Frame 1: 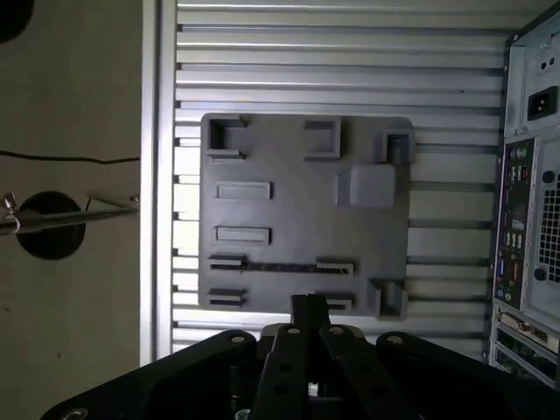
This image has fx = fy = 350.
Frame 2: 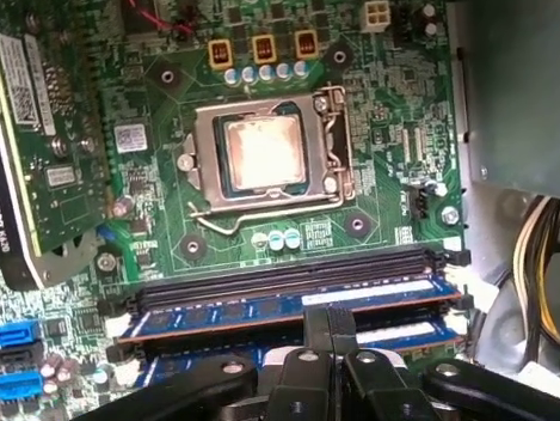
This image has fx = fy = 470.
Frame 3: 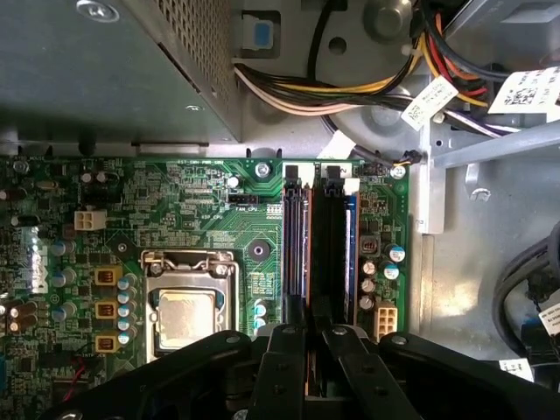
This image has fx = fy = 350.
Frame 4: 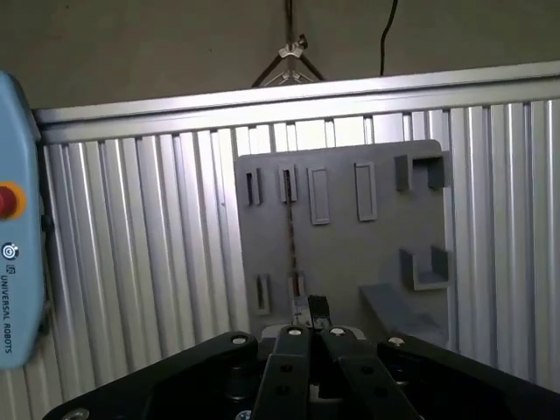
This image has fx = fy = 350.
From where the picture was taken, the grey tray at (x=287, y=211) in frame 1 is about thirty-six centimetres away.
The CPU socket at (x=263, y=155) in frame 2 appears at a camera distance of twenty centimetres.
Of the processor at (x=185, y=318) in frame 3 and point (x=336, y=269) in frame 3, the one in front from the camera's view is point (x=336, y=269) in frame 3.
